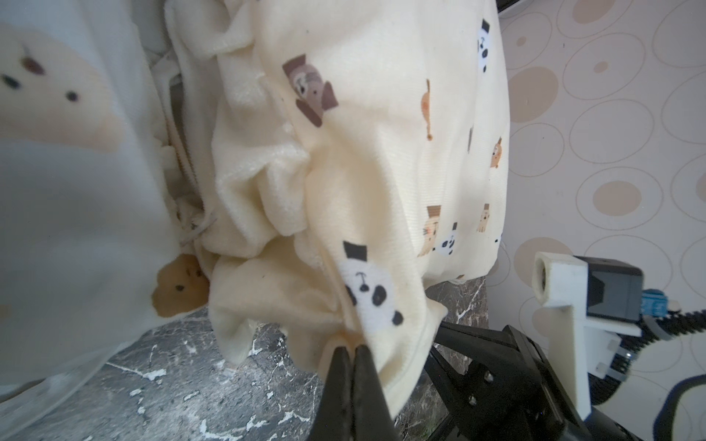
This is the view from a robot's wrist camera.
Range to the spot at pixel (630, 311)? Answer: 14.2 centimetres.
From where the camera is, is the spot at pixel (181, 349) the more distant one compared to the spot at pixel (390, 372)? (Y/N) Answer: Y.
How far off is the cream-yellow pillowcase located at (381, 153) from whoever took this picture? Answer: 8.3 centimetres.
